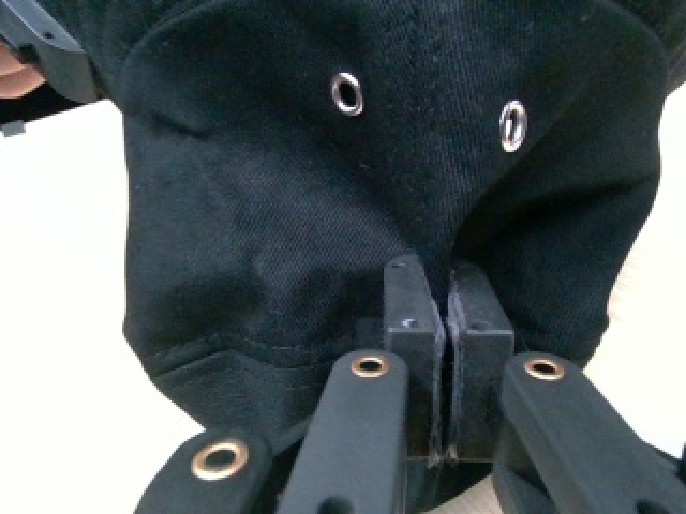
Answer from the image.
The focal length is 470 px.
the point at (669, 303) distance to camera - 19.0cm
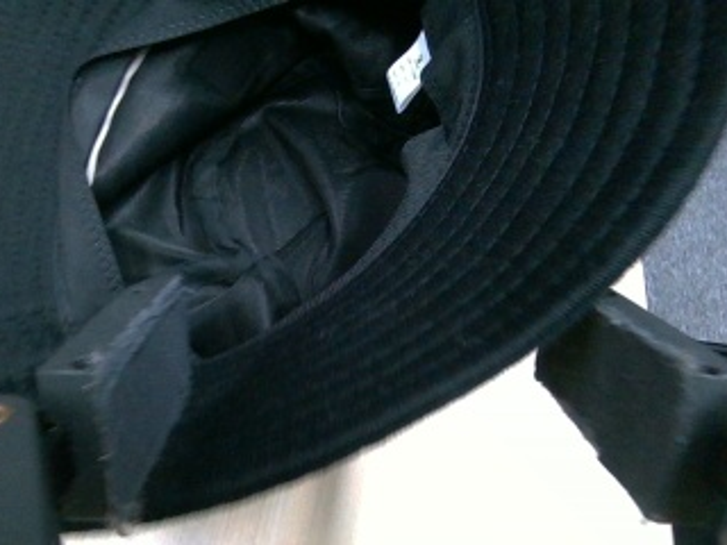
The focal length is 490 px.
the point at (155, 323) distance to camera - 7.9cm
